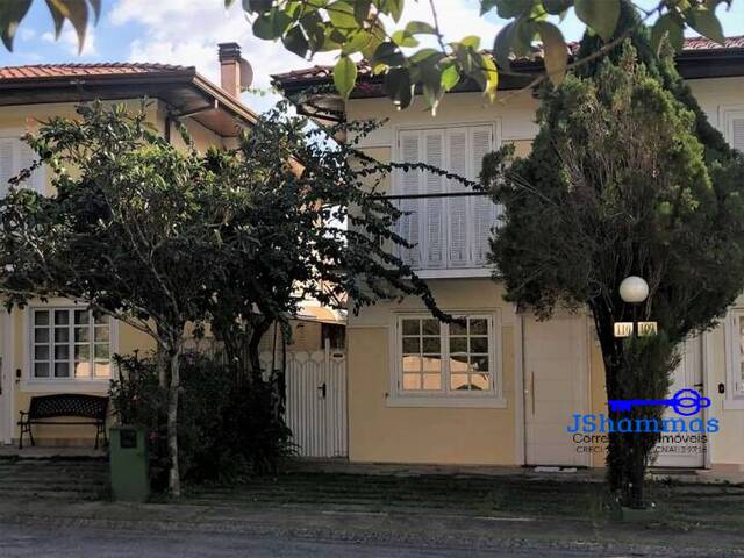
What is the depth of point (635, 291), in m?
7.477
